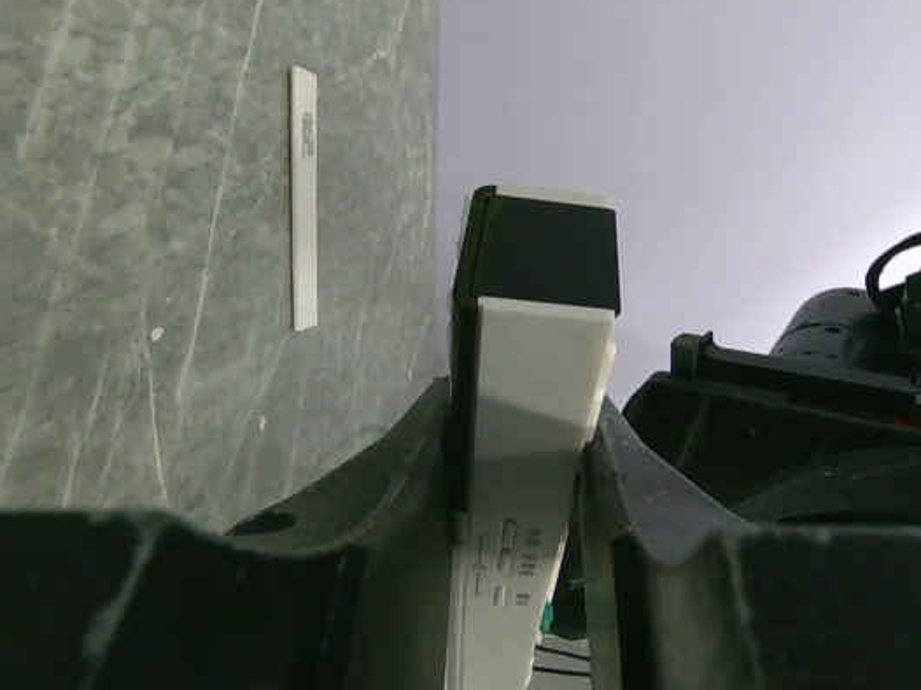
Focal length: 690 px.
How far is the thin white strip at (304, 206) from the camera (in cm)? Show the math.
Physical size ≈ 15.3 cm
Endpoints: (304, 69), (304, 328)
Size in the image = 328 - 69 = 259 px
Depth = focal length × physical size / size in the image = 690 × 15.3 / 259 = 40.8 cm
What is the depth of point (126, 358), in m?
0.256
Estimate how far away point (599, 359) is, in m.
0.096
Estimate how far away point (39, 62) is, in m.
0.210
